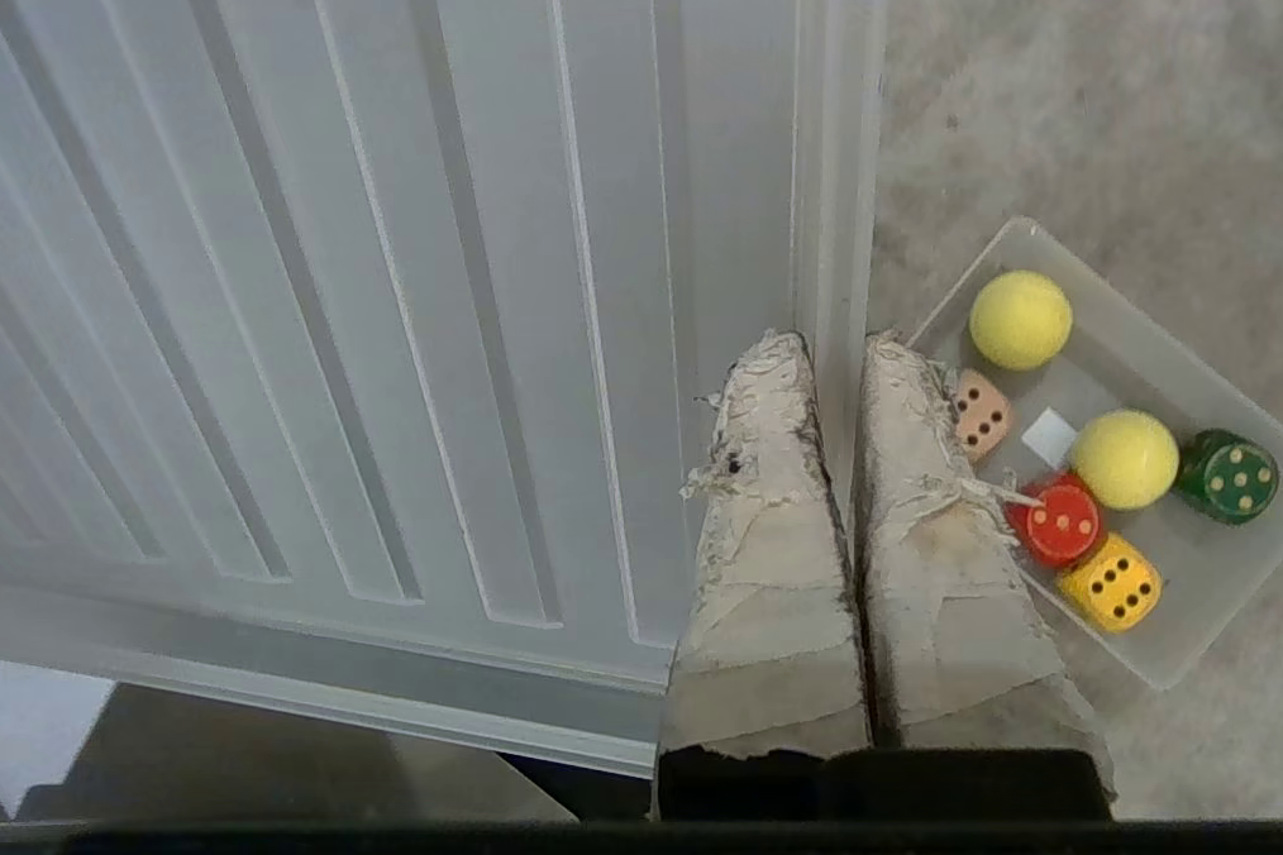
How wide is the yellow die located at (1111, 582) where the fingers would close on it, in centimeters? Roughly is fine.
5 cm
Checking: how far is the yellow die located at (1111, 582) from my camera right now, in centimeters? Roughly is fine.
51 cm
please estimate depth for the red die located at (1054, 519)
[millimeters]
515 mm
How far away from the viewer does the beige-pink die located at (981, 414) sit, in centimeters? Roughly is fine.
52 cm
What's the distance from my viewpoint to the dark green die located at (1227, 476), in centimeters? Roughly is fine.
51 cm
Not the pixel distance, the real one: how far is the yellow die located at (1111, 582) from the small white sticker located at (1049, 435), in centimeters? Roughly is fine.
11 cm
